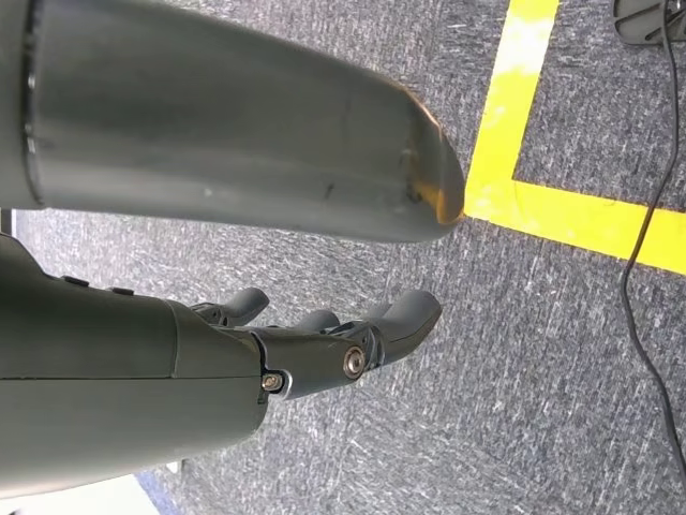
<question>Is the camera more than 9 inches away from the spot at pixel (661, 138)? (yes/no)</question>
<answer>Yes</answer>
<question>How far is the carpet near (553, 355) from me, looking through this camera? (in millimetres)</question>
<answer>Close to 601 millimetres.</answer>
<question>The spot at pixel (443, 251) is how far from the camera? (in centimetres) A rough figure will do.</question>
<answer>The depth is 70 centimetres.</answer>
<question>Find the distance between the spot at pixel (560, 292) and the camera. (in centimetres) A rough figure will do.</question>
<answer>Close to 59 centimetres.</answer>
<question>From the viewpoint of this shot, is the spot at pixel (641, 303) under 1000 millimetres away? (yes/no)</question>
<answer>Yes</answer>
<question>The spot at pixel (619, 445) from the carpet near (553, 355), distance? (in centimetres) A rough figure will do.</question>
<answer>My estimate is 12 centimetres.</answer>
